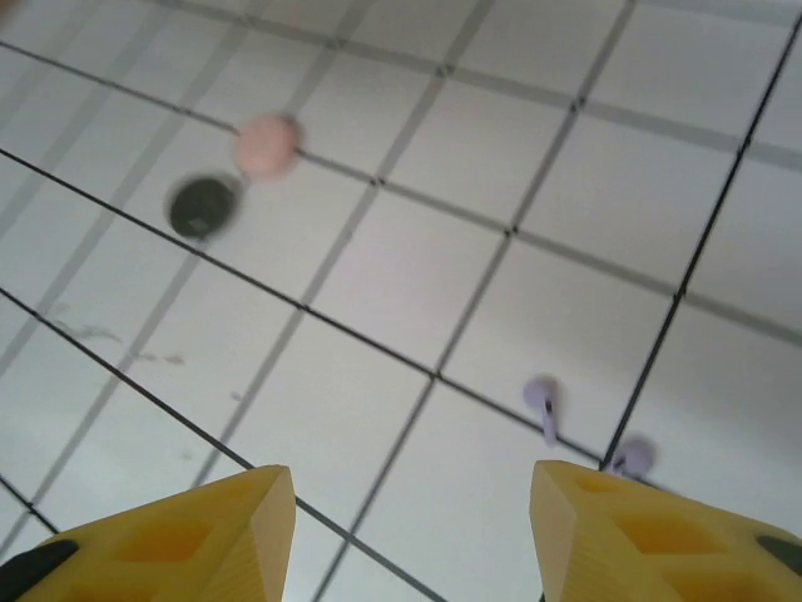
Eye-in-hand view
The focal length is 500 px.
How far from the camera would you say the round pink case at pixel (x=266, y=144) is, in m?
0.353

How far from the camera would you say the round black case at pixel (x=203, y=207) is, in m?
0.349

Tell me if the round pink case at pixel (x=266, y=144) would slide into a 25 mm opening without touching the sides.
No.

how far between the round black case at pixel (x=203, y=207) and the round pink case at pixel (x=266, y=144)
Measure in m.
0.063

